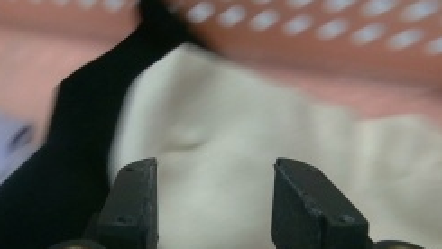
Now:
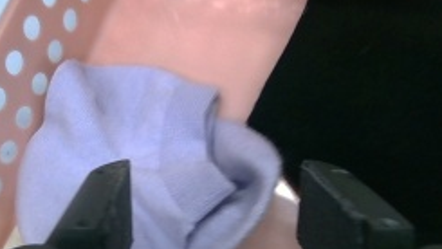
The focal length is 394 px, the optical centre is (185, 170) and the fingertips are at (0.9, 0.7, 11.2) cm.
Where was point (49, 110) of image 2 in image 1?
out of view
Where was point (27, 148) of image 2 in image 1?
out of view
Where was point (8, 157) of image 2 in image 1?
out of view
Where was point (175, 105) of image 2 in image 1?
out of view
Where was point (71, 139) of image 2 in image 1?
out of view
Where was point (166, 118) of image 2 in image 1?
out of view
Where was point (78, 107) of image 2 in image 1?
out of view
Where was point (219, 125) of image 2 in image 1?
[24, 148]
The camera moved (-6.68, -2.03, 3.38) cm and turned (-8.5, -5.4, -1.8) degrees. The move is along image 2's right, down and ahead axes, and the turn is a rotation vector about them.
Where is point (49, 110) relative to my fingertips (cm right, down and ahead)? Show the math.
In image 1: out of view, so can't triangulate
Depth ≈ 15.5 cm
Right of the camera = (x − centre x) × depth / focal length = (49 − 185) × 15.5 / 394 = -5.4 cm
Down from the camera = (y − centre y) × depth / focal length = (110 − 170) × 15.5 / 394 = -2.4 cm
Offset = (right, down, depth) − fingertips = (-5.4, -2.4, 15.5) − (0.9, 0.7, 11.2) = (-6.3, -3.1, 4.3) cm
Is that point where the fingertips would close? no
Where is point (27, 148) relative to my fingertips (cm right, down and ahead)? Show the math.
In image 1: out of view, so can't triangulate
Depth ≈ 15.5 cm
Right of the camera = (x − centre x) × depth / focal length = (27 − 185) × 15.5 / 394 = -6.2 cm
Down from the camera = (y − centre y) × depth / focal length = (148 − 170) × 15.5 / 394 = -0.9 cm
Offset = (right, down, depth) − fingertips = (-6.2, -0.9, 15.5) − (0.9, 0.7, 11.2) = (-7.1, -1.6, 4.3) cm
Is that point where the fingertips would close? no
